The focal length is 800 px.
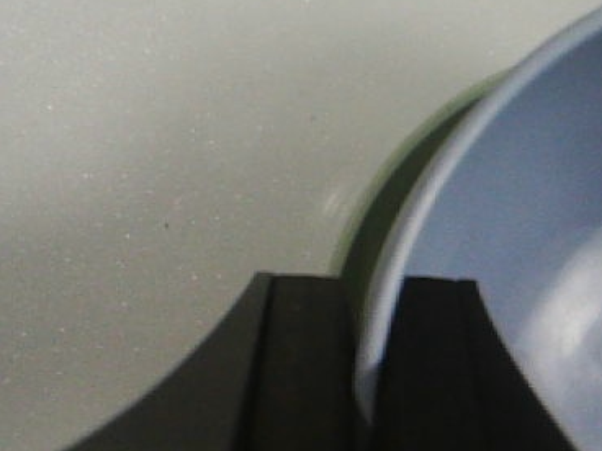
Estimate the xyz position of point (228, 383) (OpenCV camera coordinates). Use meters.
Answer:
(-0.008, 0.017, 0.089)

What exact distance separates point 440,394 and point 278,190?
0.433 ft

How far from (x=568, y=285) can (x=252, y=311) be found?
0.283 feet

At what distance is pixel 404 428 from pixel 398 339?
1.7 centimetres

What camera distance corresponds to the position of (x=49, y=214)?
0.21m

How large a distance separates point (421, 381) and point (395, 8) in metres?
0.15

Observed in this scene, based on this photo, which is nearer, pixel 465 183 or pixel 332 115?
pixel 465 183

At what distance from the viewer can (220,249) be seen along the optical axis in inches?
8.52

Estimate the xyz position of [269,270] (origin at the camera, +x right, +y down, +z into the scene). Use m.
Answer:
(-0.008, 0.012, 0.220)

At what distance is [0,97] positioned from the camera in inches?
8.47

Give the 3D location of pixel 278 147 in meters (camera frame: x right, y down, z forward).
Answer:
(-0.006, -0.021, 0.217)

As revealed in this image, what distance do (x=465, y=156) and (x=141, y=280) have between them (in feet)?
0.36

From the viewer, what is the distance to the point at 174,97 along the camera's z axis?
217mm

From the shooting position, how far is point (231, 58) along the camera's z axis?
0.712ft

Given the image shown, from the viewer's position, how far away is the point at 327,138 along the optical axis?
217mm

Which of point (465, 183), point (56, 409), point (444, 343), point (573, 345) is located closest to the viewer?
point (444, 343)

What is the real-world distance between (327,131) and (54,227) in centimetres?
7.5

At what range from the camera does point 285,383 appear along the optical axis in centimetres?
9.3

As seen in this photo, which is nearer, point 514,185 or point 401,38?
point 514,185

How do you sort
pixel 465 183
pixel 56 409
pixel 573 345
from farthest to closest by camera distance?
pixel 56 409 > pixel 573 345 > pixel 465 183

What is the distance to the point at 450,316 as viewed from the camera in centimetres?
10.6

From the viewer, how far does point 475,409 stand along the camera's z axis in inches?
3.43

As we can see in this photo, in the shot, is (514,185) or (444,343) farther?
(514,185)
